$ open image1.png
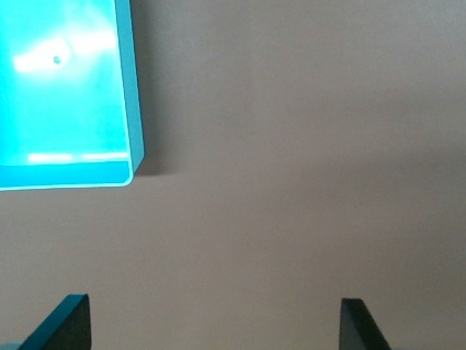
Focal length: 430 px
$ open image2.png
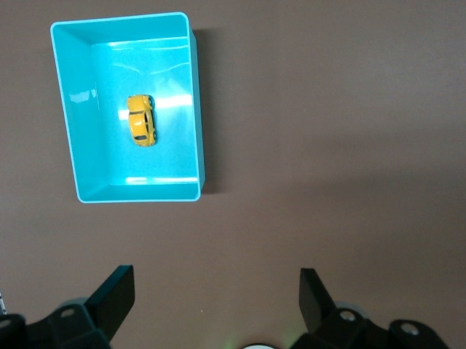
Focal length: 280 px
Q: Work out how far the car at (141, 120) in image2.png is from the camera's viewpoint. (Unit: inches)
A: About 22.0 in.
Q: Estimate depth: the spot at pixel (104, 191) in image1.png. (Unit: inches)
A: About 25.2 in.
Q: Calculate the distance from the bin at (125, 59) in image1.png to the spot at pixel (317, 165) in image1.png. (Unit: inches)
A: About 11.9 in.
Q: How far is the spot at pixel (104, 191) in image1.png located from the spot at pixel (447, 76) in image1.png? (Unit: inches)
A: About 20.5 in.
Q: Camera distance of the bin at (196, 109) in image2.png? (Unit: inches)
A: About 20.7 in.
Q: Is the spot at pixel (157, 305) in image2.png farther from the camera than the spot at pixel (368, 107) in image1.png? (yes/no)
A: Yes.
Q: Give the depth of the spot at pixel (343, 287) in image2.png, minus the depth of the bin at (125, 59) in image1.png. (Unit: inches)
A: 4.0 in.
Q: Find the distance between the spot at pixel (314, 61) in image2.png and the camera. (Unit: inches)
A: About 21.4 in.
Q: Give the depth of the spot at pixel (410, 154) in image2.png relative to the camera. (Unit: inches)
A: About 22.3 in.
